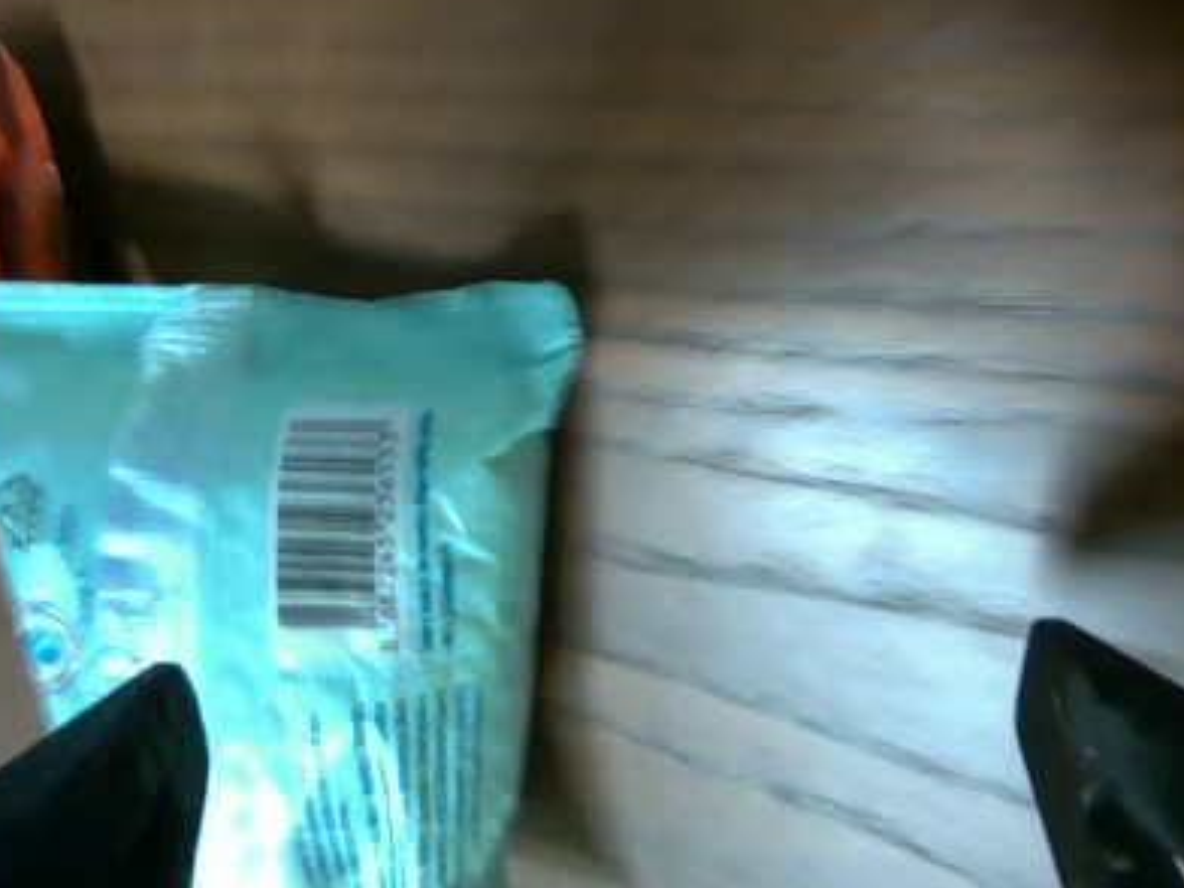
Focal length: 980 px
- In a list sorted by increasing x-coordinate, would an object exactly at the image centre come after or before the barcode?
- after
- Would a small pan to the right move the pale green packet at (x=261, y=460) closer to the edge of the picture?
- yes
- Hit the barcode sideways toward the farthest side edge of the frame. Which way is that, left or right?
- right
